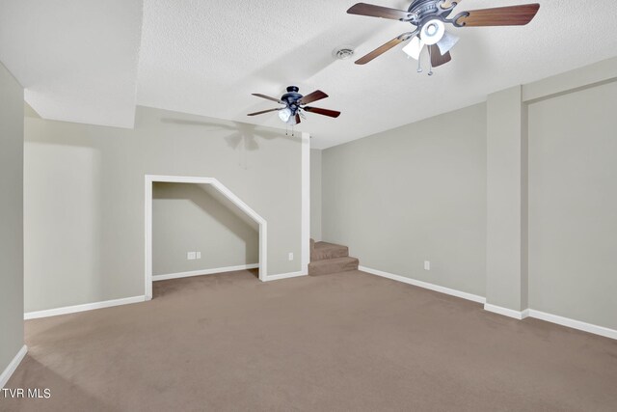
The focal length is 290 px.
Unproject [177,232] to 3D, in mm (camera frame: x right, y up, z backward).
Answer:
(-2211, -440, -4938)

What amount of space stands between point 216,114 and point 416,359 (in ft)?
12.4

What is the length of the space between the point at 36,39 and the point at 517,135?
4163 millimetres

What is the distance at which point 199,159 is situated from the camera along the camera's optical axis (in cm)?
418

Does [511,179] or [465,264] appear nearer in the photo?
[511,179]

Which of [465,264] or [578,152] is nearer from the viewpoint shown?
[578,152]

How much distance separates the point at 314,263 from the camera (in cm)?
515

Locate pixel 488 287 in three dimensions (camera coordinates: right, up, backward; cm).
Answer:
(214, -96, -347)

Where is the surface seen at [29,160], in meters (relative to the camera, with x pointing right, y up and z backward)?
(-3.06, 0.50, -3.20)

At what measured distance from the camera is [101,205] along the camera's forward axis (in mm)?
3545

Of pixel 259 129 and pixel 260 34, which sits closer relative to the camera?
pixel 260 34

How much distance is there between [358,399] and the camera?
186cm

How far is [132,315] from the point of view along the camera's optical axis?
3.25 m

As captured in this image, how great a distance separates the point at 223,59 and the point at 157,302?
2987 mm

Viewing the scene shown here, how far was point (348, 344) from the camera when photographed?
8.50ft

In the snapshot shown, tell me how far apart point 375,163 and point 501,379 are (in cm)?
374

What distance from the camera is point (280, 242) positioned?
191 inches

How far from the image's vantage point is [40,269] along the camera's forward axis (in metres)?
3.25

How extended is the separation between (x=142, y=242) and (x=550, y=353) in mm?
4452

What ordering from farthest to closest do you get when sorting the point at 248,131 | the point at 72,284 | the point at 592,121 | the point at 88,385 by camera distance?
the point at 248,131, the point at 72,284, the point at 592,121, the point at 88,385

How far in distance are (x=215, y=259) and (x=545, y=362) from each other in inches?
182

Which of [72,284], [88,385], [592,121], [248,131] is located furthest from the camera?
[248,131]

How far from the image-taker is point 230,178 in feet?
14.6
